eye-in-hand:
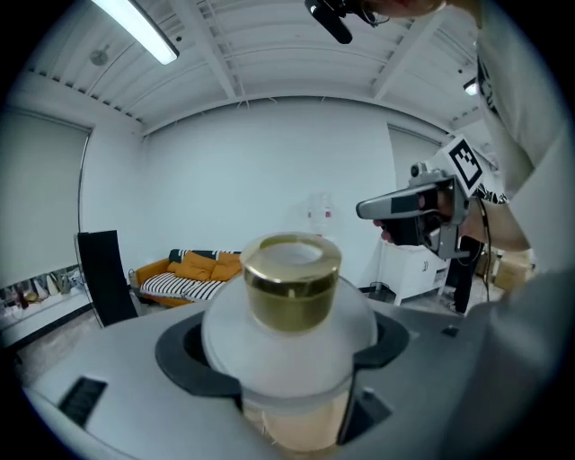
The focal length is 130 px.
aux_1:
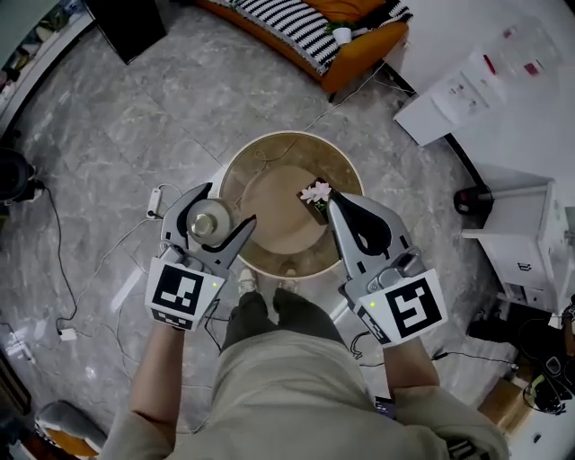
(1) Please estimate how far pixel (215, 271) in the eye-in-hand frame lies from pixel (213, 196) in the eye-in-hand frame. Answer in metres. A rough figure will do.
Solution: 1.0m
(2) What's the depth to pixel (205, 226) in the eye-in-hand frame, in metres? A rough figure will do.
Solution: 1.7m
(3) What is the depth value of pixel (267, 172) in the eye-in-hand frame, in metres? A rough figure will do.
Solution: 1.6m
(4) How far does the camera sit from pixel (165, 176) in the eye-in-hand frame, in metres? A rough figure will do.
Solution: 1.7m
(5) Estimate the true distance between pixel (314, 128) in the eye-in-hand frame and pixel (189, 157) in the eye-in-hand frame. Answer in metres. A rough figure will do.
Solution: 1.9m
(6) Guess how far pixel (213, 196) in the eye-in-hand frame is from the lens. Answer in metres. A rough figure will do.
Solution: 1.7m
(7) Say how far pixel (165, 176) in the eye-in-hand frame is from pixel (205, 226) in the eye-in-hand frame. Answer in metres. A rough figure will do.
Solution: 1.2m
